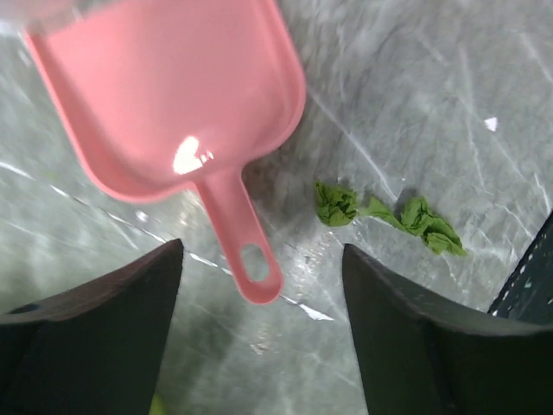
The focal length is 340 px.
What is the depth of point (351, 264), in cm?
12.9
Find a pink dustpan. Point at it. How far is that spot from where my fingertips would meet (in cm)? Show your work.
Where the fingertips would meet: at (261, 249), depth ≈ 14.9 cm
Pink dustpan: at (174, 92), depth ≈ 21.6 cm
Ahead = object depth - fingertip depth = 21.6 - 14.9 = 6.7 cm
Right of the fingertips ≈ -5.9 cm
Down from the fingertips ≈ -9.2 cm
Straight-line distance = √(ahead² + right² + down²) = √(6.7² + (-5.9)² + (-9.2)²) = 12.8 cm
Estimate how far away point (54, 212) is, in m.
0.227
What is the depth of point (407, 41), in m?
0.215
